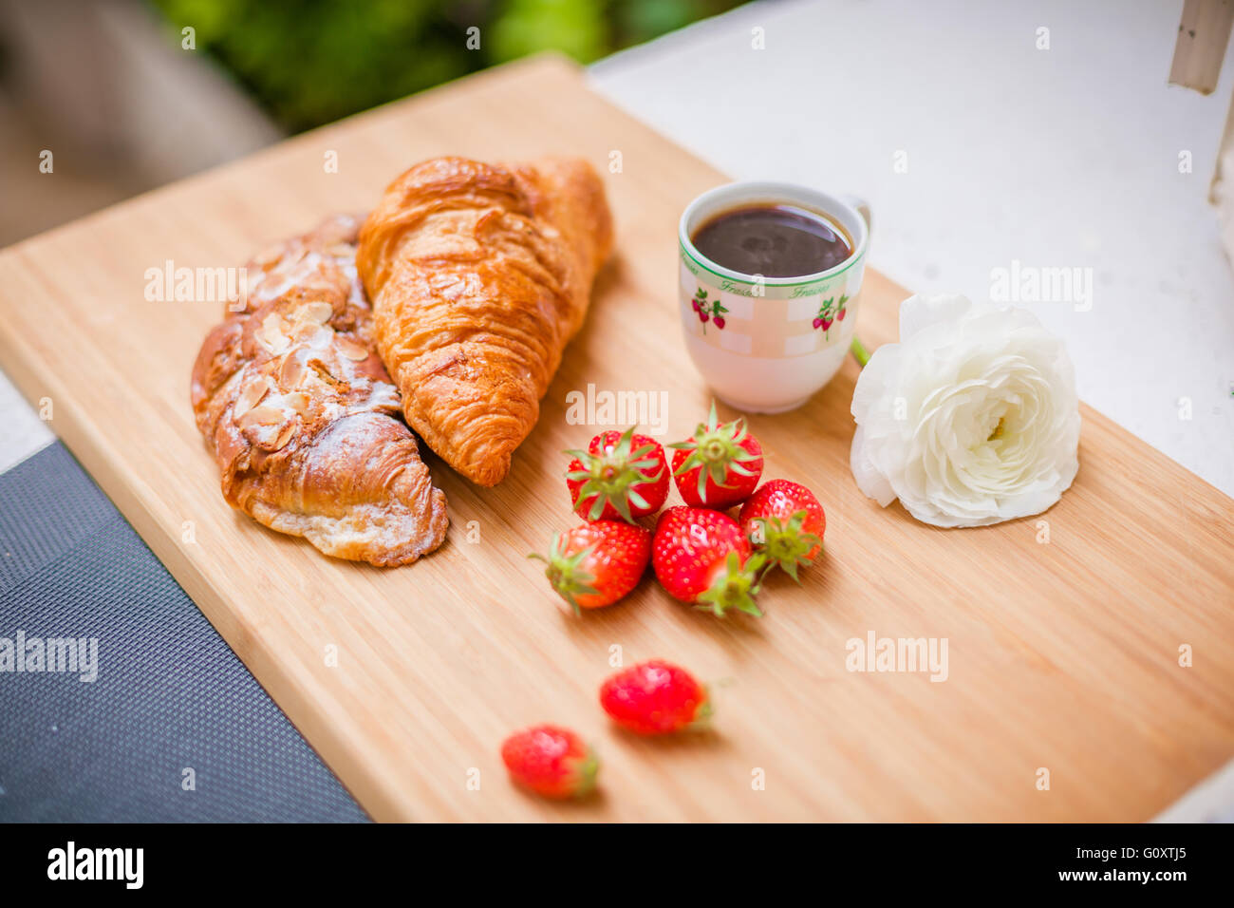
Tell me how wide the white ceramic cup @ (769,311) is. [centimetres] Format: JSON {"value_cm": 6.3}
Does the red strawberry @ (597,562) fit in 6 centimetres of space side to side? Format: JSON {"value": true}
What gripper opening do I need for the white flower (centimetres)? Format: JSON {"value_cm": 7.7}
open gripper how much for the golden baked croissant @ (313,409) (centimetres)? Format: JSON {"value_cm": 6.6}
